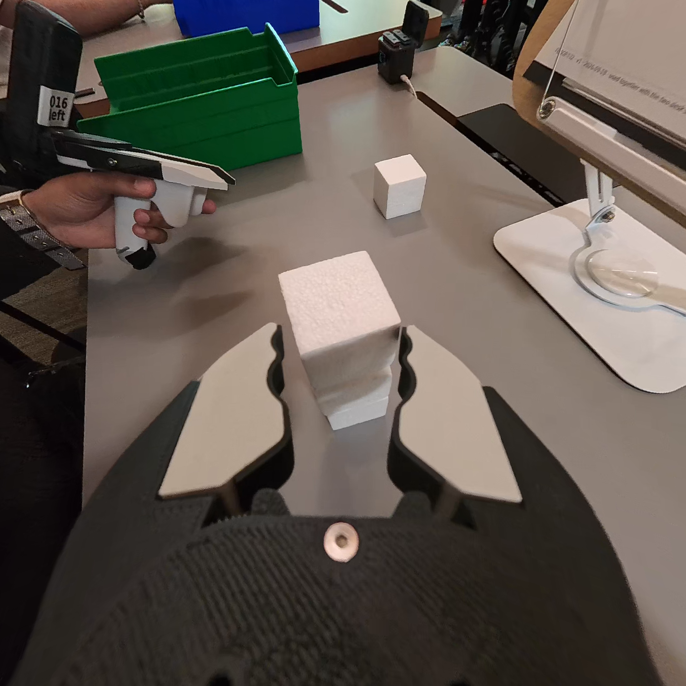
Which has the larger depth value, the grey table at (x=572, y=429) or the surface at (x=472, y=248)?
the surface at (x=472, y=248)
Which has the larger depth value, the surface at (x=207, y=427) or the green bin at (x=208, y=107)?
the green bin at (x=208, y=107)
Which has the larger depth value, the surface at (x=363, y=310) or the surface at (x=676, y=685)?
the surface at (x=676, y=685)
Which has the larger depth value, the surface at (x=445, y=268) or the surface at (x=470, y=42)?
the surface at (x=470, y=42)
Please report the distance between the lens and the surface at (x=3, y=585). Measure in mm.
222 millimetres
